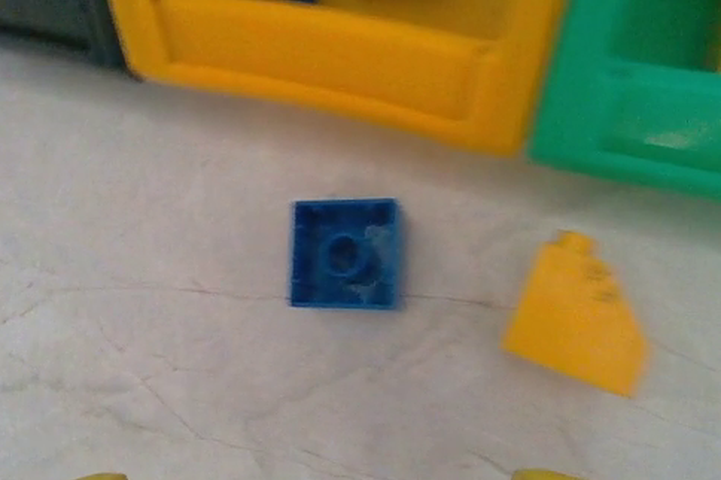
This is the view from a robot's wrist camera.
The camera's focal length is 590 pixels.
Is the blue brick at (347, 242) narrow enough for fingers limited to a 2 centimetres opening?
Nope
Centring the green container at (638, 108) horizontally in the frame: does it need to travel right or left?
left
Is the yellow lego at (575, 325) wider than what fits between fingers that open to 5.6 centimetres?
Nope
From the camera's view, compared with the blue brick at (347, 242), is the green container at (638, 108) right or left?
right
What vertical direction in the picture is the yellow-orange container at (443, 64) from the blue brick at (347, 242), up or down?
up
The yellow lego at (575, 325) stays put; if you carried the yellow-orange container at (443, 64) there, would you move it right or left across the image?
right
